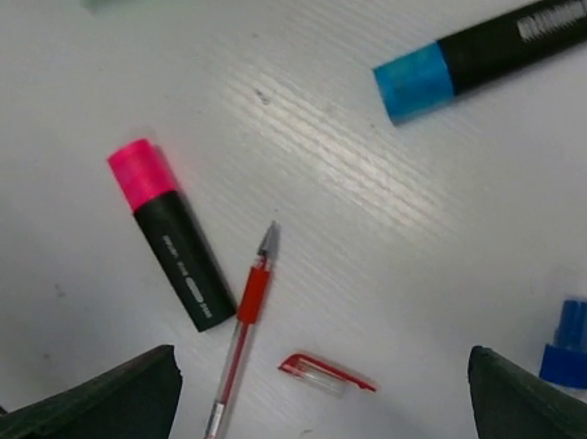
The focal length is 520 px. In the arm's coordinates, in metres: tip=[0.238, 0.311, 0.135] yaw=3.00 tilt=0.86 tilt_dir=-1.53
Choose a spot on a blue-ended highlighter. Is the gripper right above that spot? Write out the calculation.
Blue-ended highlighter: at (420, 81)
Where the gripper would land: (381, 324)
Gap right in the image ≈ 0.021 m
Gap up in the image ≈ 0.113 m
Image right, in the arm's axes = (cos(yaw), sin(yaw)) = (cos(3.00), sin(3.00)) = (-0.990, 0.141)
Image up, in the arm's axes = (-sin(yaw), cos(yaw)) = (-0.141, -0.990)
Move = gap right × image right + gap up × image up = 0.021 × (-0.990, 0.141) + 0.113 × (-0.141, -0.990) = (-0.037, -0.109) m
Goal = tip + move = (0.238, 0.311) + (-0.037, -0.109) = (0.201, 0.202) m
Distance to move = √((-0.037)² + (-0.109)²) = 0.115 m
Lined up (within 0.02 m)? 0.115 ≥ 0.02, so no
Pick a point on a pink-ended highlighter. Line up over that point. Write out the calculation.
Pink-ended highlighter: at (142, 174)
Where the gripper would land: (381, 324)
Gap right in the image ≈ -0.120 m
Gap up in the image ≈ 0.077 m
Image right, in the arm's axes = (cos(yaw), sin(yaw)) = (cos(3.00), sin(3.00)) = (-0.990, 0.141)
Image up, in the arm's axes = (-sin(yaw), cos(yaw)) = (-0.141, -0.990)
Move = gap right × image right + gap up × image up = -0.120 × (-0.990, 0.141) + 0.077 × (-0.141, -0.990) = (0.108, -0.093) m
Goal = tip + move = (0.238, 0.311) + (0.108, -0.093) = (0.346, 0.218) m
Distance to move = √(0.108² + (-0.093)²) = 0.143 m
Lined up before moving (within 0.02 m)? 0.143 ≥ 0.02, so no
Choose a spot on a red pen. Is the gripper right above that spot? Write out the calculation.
Red pen: at (260, 269)
Where the gripper would land: (381, 324)
Gap right in the image ≈ -0.061 m
Gap up in the image ≈ 0.028 m
Image right, in the arm's axes = (cos(yaw), sin(yaw)) = (cos(3.00), sin(3.00)) = (-0.990, 0.141)
Image up, in the arm's axes = (-sin(yaw), cos(yaw)) = (-0.141, -0.990)
Move = gap right × image right + gap up × image up = -0.061 × (-0.990, 0.141) + 0.028 × (-0.141, -0.990) = (0.056, -0.036) m
Goal = tip + move = (0.238, 0.311) + (0.056, -0.036) = (0.294, 0.275) m
Distance to move = √(0.056² + (-0.036)²) = 0.067 m
Lined up (within 0.02 m)? 0.067 ≥ 0.02, so no
